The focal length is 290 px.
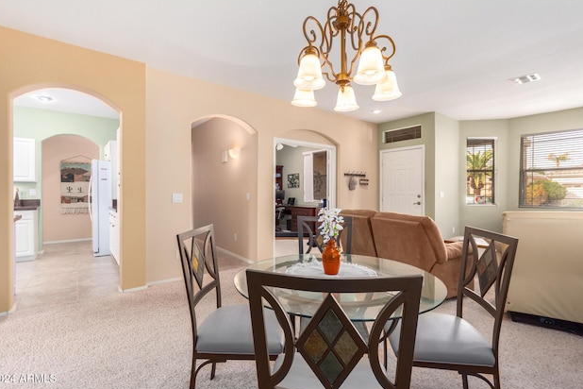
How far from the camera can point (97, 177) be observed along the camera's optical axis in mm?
5047

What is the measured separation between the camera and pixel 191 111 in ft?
12.6

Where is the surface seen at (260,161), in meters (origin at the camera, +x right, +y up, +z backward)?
(-0.47, 0.50, -4.47)

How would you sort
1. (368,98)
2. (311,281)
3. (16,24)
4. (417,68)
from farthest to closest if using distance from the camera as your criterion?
(368,98) > (417,68) > (16,24) > (311,281)

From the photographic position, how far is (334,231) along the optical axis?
1668 mm

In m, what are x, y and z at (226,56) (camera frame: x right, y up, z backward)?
(-0.71, 1.51, -3.19)

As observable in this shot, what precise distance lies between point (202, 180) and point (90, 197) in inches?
82.5

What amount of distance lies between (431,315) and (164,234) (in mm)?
3097

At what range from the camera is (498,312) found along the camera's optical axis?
1397 mm

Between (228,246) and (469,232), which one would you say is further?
(228,246)

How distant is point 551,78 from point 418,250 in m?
3.18

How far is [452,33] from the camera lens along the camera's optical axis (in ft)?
8.94

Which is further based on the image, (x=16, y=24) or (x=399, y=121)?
(x=399, y=121)

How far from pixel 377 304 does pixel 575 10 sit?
299 cm

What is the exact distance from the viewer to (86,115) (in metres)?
5.51

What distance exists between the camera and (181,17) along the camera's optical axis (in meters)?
2.50

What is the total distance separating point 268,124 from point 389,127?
293 centimetres

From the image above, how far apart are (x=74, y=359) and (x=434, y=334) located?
233 centimetres

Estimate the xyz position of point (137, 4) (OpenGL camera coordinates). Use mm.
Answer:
(-1236, 1523, -2335)

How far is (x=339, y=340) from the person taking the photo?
37.0 inches

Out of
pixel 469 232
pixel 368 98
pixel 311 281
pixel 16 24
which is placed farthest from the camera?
pixel 368 98

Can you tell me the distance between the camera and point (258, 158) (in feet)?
14.6

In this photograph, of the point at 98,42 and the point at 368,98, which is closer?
the point at 98,42
